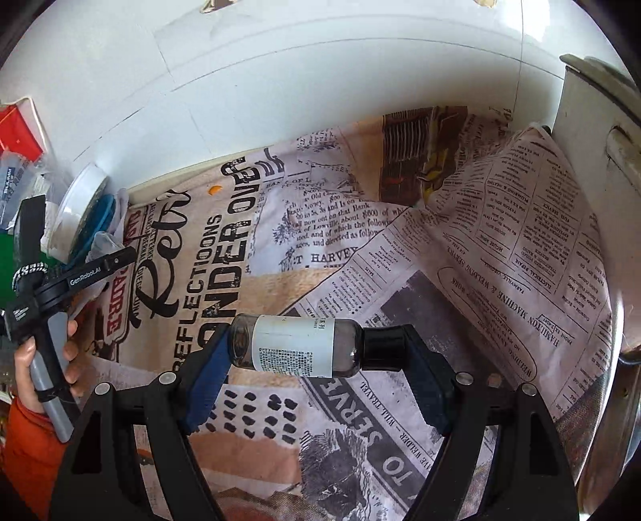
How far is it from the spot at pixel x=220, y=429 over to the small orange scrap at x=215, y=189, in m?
0.311 m
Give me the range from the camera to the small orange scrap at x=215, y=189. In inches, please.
13.2 in
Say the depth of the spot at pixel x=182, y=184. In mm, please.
321 mm
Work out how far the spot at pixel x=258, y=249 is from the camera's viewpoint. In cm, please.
25.6 cm
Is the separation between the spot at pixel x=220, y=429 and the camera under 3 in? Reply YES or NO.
NO
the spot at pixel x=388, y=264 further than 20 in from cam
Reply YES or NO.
NO
